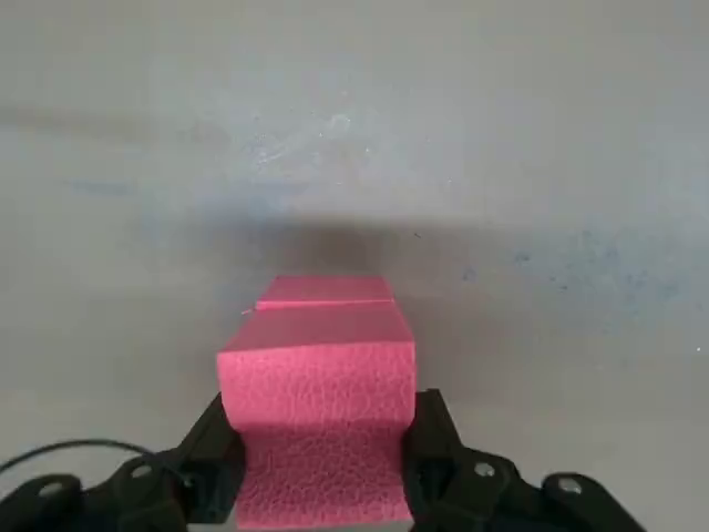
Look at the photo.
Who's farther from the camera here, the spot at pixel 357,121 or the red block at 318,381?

The spot at pixel 357,121

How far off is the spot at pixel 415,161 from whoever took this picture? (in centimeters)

About 23.6cm

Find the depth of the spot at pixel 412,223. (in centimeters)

About 24.2cm

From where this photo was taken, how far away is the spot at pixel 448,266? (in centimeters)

About 24.7cm

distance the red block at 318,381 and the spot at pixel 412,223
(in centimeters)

About 14.6cm

